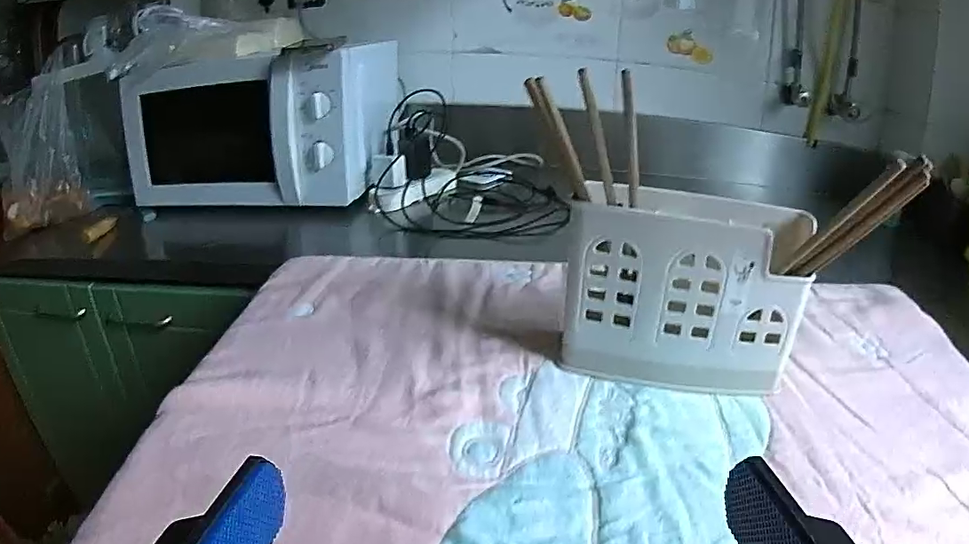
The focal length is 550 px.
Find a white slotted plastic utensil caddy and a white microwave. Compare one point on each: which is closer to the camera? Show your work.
White slotted plastic utensil caddy: at (675, 299), depth ≈ 39.0 cm
White microwave: at (289, 127), depth ≈ 71.7 cm
Comparison: 39.0 < 71.7
Answer: white slotted plastic utensil caddy
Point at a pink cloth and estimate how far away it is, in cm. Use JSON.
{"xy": [349, 375], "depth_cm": 42.2}
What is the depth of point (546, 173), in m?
1.02
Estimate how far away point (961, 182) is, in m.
0.82
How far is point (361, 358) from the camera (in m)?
0.44
